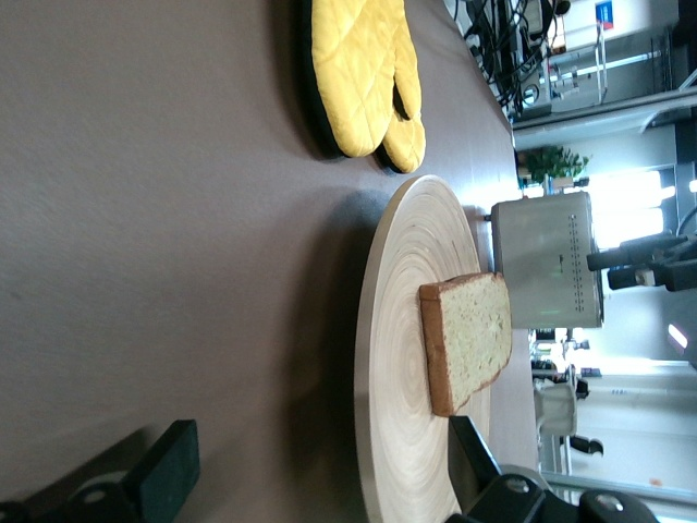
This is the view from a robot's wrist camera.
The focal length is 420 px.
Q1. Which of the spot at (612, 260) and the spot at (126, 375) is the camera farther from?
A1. Looks like the spot at (612, 260).

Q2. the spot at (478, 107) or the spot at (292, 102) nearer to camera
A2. Pretty sure it's the spot at (292, 102).

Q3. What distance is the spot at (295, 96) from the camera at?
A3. About 0.243 m.

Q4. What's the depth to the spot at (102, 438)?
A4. Its depth is about 0.129 m.

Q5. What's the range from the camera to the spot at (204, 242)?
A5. 0.173 m.

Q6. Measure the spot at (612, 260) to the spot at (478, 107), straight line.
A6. Around 0.392 m, point to point.

